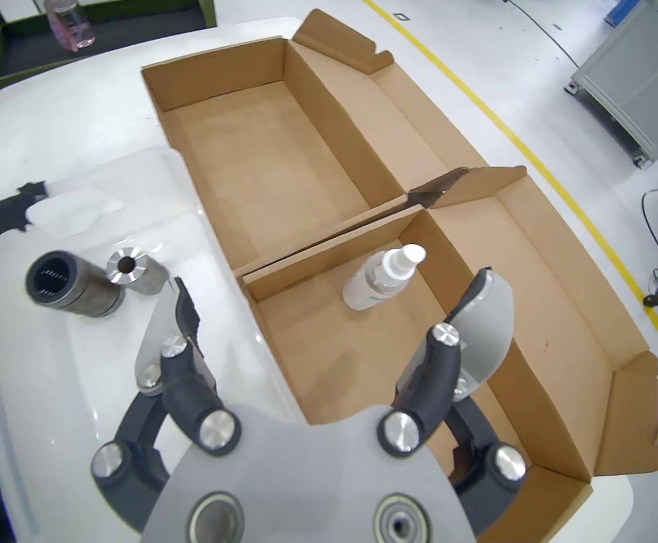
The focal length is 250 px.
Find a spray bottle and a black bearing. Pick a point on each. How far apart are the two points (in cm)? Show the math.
Spray bottle: pixel (382, 278), depth: about 19.4 cm
Black bearing: pixel (72, 285), depth: about 20.1 cm
Difference across the image: about 26.0 cm
Depth difference = 20.1 - 19.4 = 0.7 cm
Total distance = sqrt(difference across the image^2 + depth difference^2) = sqrt(26.0^2 + 0.7^2) = 26.0 cm
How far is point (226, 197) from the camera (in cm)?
31.9
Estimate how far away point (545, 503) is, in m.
0.199
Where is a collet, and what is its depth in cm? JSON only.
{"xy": [134, 267], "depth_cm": 23.0}
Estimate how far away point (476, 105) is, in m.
1.434
